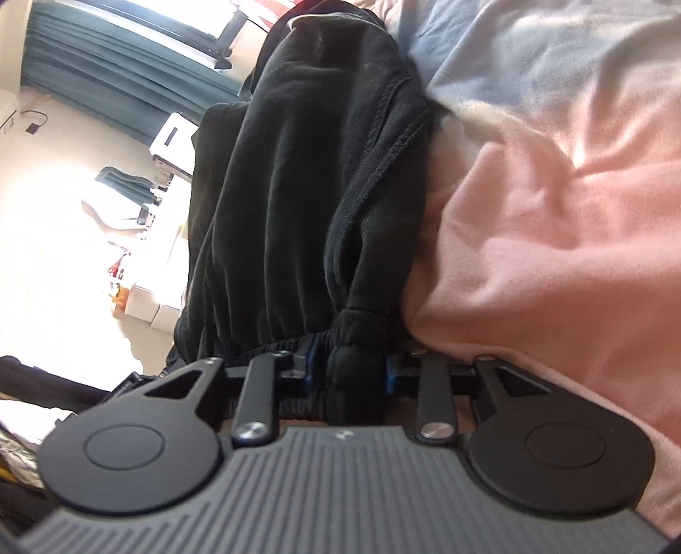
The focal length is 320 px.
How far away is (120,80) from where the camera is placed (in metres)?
1.359

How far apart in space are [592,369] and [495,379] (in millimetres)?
39

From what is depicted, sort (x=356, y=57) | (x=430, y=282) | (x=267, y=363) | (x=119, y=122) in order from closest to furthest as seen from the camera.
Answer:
1. (x=267, y=363)
2. (x=430, y=282)
3. (x=356, y=57)
4. (x=119, y=122)

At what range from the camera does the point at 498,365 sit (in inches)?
3.34

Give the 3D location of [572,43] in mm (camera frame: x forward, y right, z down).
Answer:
(105, 122, -119)

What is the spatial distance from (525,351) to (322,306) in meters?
0.102

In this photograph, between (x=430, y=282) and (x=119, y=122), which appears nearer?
(x=430, y=282)

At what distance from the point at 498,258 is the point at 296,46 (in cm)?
28.0

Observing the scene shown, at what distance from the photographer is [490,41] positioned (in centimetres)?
15.6

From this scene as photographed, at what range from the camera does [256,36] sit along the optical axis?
53.93 inches

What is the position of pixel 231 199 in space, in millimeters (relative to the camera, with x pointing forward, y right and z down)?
(229, -88, -50)

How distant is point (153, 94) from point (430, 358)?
7.161 feet

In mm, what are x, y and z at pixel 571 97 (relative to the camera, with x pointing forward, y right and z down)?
(108, 108, -80)

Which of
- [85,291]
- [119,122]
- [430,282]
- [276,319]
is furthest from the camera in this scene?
[119,122]

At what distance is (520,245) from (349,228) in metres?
0.074

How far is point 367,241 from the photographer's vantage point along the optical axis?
0.133 metres

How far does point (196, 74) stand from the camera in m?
1.437

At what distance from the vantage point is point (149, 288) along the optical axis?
3.799 feet

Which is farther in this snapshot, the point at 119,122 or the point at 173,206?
the point at 119,122

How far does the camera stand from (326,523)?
0.035m

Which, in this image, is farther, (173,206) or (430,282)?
(173,206)

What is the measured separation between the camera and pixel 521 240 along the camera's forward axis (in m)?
0.109

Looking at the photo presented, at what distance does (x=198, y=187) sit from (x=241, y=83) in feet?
5.176
